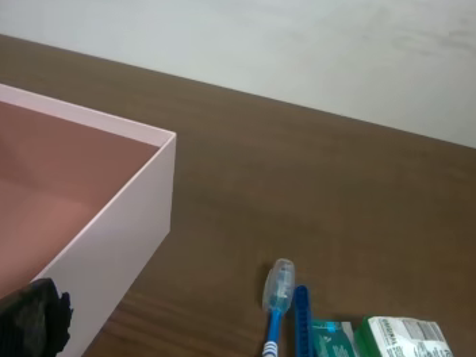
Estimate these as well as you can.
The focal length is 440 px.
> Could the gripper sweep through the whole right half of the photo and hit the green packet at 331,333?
yes
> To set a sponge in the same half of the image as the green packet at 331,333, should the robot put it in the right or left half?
right
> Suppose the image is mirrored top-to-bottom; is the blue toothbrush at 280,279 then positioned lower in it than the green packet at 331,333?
yes
